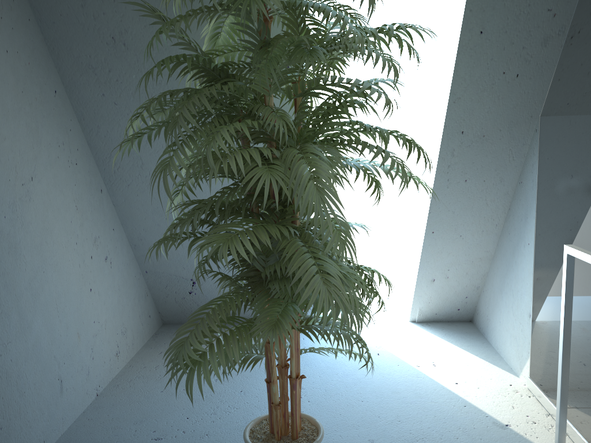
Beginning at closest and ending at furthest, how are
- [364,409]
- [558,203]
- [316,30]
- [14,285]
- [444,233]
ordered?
[316,30], [14,285], [558,203], [364,409], [444,233]

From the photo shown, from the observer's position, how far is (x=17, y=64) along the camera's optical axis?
2.02 meters

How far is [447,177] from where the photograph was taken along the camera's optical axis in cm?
270

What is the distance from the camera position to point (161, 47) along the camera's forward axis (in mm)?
2230

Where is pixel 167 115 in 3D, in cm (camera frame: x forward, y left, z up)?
(192, 48, 40)

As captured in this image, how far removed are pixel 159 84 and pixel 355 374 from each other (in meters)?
1.82

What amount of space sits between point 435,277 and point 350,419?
4.10ft

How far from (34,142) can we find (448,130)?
1871 millimetres

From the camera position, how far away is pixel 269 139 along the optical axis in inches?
61.5

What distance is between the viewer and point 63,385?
91.6 inches

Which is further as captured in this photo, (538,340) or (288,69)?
(538,340)

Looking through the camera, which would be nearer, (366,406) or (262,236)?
(262,236)

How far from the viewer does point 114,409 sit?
252 cm

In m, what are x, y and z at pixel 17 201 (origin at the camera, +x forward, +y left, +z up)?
(2.00, 1.09, 0.08)

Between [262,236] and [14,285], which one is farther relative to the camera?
[14,285]

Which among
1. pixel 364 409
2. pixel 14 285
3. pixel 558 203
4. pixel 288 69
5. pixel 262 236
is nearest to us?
pixel 262 236

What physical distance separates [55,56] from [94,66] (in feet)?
0.55

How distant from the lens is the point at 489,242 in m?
3.04

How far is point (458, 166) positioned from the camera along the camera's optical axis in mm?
2645

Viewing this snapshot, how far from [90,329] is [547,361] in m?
2.23

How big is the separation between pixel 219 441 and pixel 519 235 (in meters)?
1.81

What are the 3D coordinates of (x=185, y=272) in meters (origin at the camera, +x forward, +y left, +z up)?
(3.32, 0.71, -0.33)

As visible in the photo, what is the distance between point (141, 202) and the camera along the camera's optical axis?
9.48 ft
